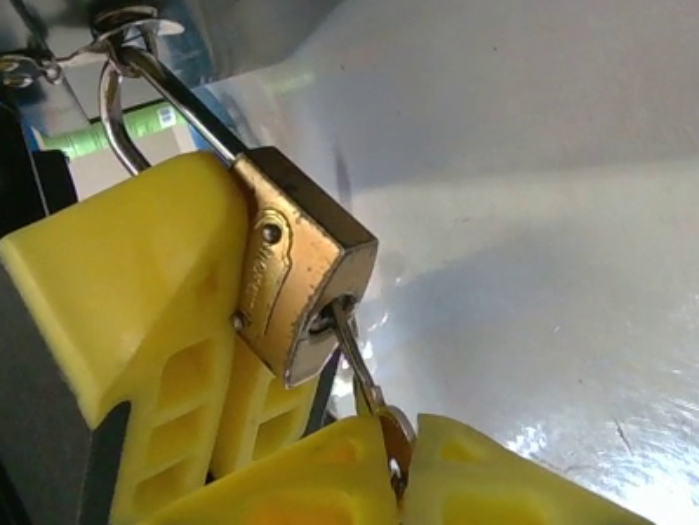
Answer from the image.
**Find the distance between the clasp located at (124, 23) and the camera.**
13.1cm

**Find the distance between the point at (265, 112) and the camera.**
31.4cm

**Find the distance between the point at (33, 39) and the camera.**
13.3cm

